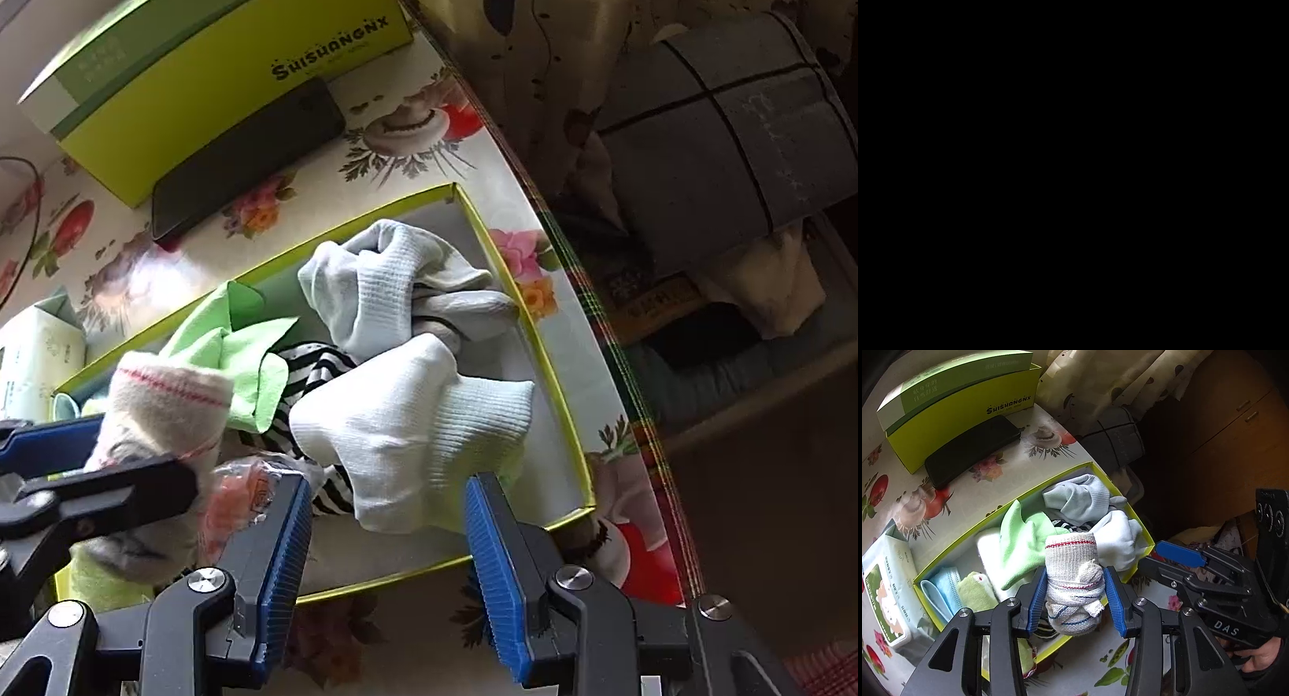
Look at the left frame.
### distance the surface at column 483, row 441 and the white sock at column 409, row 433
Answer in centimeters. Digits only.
2.4

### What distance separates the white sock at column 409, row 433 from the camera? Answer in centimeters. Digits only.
15.1

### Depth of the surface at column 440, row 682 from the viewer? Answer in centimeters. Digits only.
16.5

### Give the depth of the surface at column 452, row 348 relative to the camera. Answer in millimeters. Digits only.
171

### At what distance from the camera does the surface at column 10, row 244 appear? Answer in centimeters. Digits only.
42.6

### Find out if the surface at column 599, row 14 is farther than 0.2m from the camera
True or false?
true

